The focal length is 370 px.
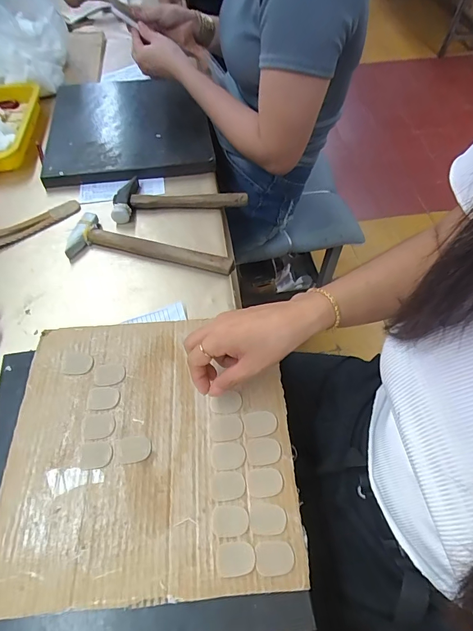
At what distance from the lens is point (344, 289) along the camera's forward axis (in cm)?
36.7

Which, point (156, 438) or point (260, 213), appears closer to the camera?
point (156, 438)

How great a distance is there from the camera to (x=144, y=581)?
32.1cm

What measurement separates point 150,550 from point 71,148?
2.076 ft

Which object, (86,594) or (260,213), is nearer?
(86,594)

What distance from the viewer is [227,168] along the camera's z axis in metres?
0.727

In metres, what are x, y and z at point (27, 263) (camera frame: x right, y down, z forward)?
(-0.314, -0.078, 0.549)

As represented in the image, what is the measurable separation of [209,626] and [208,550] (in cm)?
5.4

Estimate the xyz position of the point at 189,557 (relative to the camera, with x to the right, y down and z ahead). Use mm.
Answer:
(-43, 219, 331)

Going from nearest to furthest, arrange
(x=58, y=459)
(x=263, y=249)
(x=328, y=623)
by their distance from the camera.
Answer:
(x=58, y=459) < (x=328, y=623) < (x=263, y=249)

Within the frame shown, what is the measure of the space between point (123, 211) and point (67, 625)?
0.498m

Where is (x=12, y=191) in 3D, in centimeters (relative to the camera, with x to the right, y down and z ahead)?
(-37.8, -20.9, 61.7)

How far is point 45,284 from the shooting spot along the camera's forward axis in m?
0.528

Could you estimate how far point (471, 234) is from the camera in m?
0.209

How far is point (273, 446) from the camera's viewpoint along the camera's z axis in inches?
14.92

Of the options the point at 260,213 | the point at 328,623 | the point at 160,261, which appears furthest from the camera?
the point at 260,213

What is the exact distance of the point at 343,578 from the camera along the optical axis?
0.401 meters

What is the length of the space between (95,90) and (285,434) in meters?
0.762

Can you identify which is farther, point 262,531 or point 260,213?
point 260,213

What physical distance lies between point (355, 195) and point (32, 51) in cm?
160.5

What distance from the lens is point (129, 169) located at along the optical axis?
2.033 feet

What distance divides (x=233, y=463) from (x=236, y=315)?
15.1 centimetres

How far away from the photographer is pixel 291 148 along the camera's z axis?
1.916 feet
